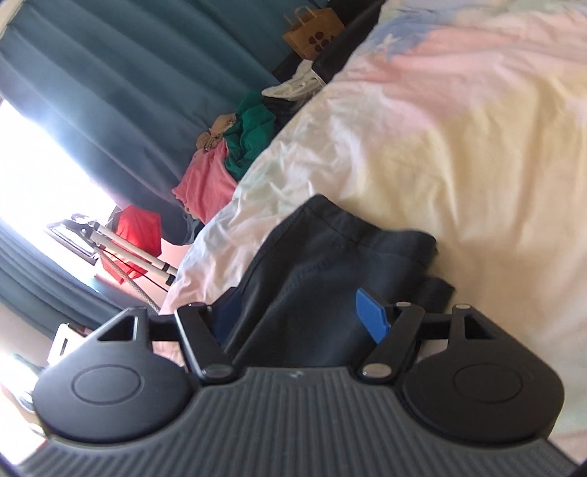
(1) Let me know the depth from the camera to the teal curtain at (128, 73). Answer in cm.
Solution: 115.8 centimetres
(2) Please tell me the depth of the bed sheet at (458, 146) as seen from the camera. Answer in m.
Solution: 0.269 metres
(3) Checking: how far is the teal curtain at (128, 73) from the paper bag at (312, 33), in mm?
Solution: 1068 millimetres
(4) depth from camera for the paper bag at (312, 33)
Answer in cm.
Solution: 120.2 centimetres
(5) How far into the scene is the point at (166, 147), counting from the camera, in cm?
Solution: 143.9 centimetres
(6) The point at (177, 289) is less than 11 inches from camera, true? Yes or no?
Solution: no
